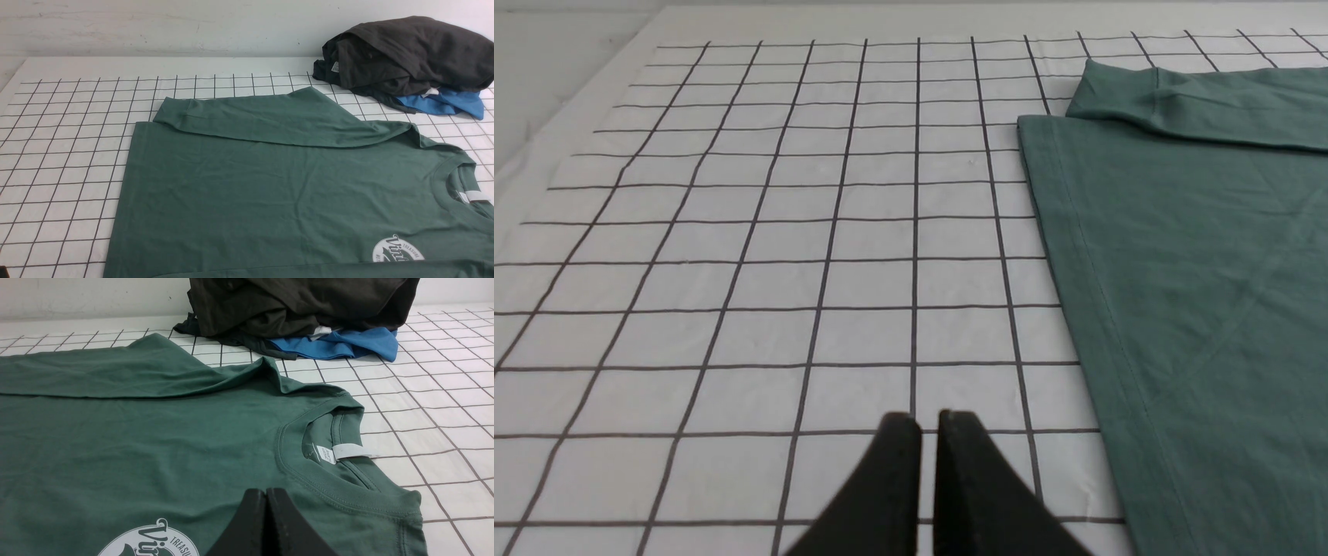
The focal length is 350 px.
How far does the spot at [361, 341] sit from the logo at [154, 540]?
a: 58.0 centimeters
b: 84.8 centimeters
c: 27.2 centimeters
d: 39.7 centimeters
d: 39.7 centimeters

Work out how far the spot at [417, 507] is from the camera's viewpoint.
a: 14.4 centimeters
b: 27.9 centimeters
c: 53.8 centimeters
b: 27.9 centimeters

Give the depth of the logo at [154, 540] relative to the camera.
a: 46.4 centimeters
b: 27.4 centimeters
c: 16.1 centimeters
d: 9.5 centimeters
b: 27.4 centimeters

Which is the more distant of the collar at [324, 485] and the spot at [127, 341]?
a: the collar at [324, 485]
b: the spot at [127, 341]
b: the spot at [127, 341]

The spot at [207, 330] or the spot at [257, 433]: which one is nearer the camera?
a: the spot at [207, 330]
b: the spot at [257, 433]
b: the spot at [257, 433]

closer to camera: the spot at [295, 499] or the spot at [83, 385]?
a: the spot at [295, 499]
b: the spot at [83, 385]
a: the spot at [295, 499]

distance camera the spot at [361, 341]
a: 19.0 centimeters
b: 51.5 centimeters
c: 84.8 centimeters
d: 31.3 centimeters
b: 51.5 centimeters

